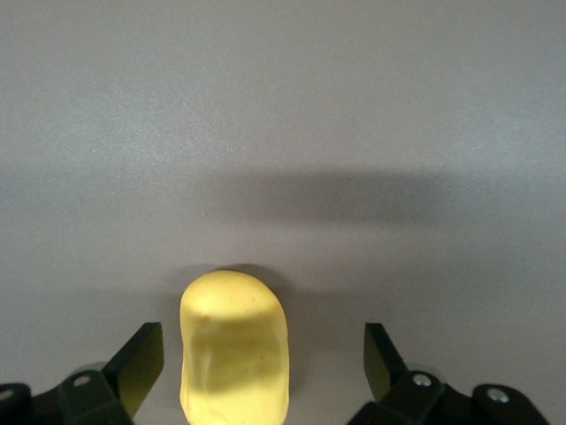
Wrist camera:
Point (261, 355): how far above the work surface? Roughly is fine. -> 4 cm
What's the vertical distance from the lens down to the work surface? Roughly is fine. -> 18 cm
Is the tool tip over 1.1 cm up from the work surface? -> Yes
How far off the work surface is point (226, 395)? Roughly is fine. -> 4 cm
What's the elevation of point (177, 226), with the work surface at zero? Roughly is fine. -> 0 cm
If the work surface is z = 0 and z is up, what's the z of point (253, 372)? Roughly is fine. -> 4 cm
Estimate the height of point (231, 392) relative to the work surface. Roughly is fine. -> 4 cm
